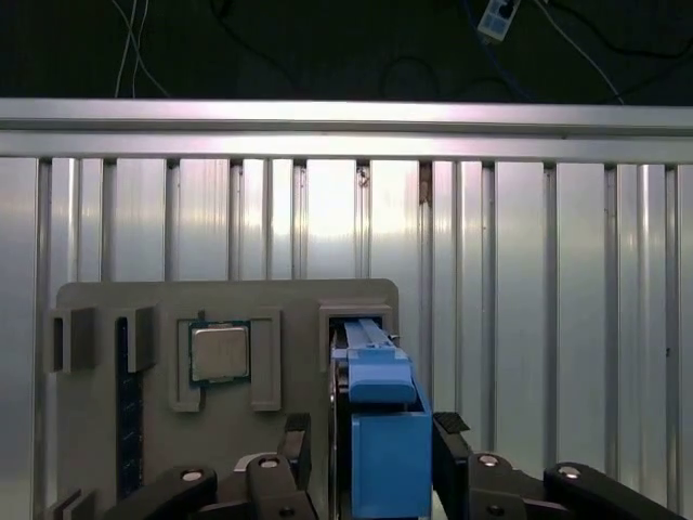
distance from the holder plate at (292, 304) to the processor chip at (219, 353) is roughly 2 inches
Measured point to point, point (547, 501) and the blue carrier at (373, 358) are 2 inches apart.
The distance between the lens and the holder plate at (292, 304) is 10 inches.
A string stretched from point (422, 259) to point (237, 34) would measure 42 inches.
